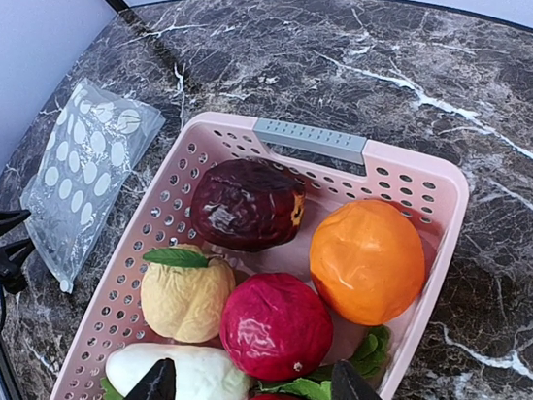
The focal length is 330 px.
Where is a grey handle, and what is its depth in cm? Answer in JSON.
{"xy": [310, 140], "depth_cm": 20.0}
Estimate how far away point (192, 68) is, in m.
0.443
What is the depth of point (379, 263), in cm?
17.7
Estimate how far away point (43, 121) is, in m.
0.661
